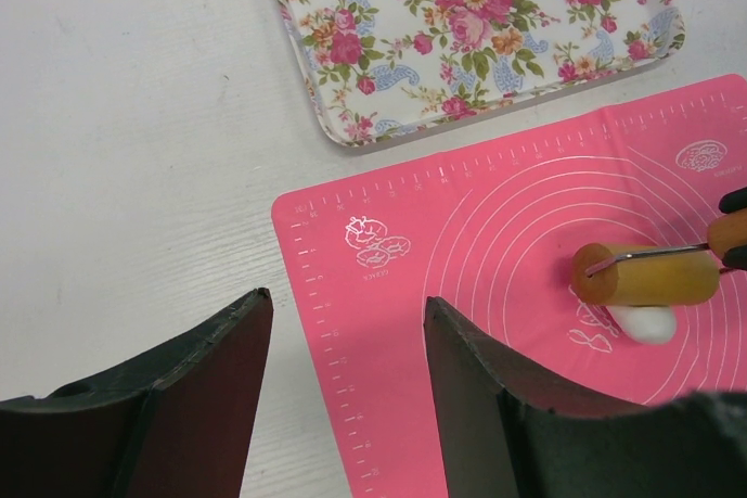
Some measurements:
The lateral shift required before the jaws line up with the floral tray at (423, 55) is 5cm to the right.
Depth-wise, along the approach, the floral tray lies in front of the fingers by 25cm.
